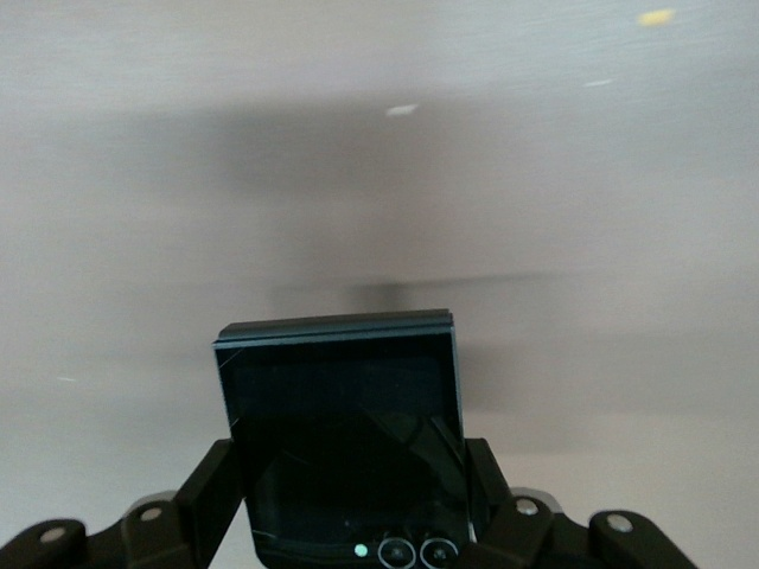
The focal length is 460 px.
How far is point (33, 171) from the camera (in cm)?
18.1
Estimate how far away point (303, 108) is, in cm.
15.8
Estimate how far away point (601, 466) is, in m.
0.200
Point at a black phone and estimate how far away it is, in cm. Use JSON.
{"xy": [344, 403], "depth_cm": 12.6}
